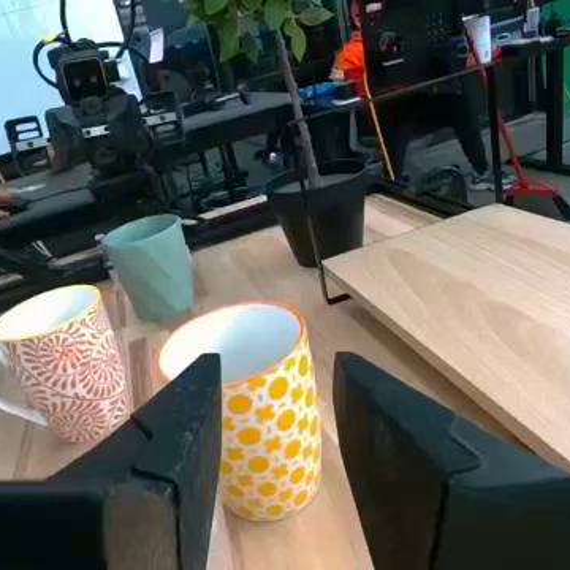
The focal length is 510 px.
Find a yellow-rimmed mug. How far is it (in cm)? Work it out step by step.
Position in the image: (252, 333)
Opposite edges: (216, 311), (307, 503)
Size in pixels = √((307 - 216)² + (503 - 311)²) = 212 px
True size ≈ 12.3 cm
Depth = focal length · true size / size in pixels = 510 · 12.3 / 212 = 29.6 cm
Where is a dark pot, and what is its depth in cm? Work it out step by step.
Position in the image: (334, 203)
Opposite edges: (283, 226), (366, 191)
Size in pixels = √((366 - 283)² + (226 - 191)²) = 90 px
True size ≈ 9.8 cm
Depth = focal length · true size / size in pixels = 510 · 9.8 / 90 = 55.5 cm
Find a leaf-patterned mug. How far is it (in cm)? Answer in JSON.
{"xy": [53, 334], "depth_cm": 36.0}
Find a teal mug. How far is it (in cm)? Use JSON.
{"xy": [148, 252], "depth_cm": 54.0}
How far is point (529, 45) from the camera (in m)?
2.429
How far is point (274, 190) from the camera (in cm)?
57.9
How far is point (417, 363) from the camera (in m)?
0.395
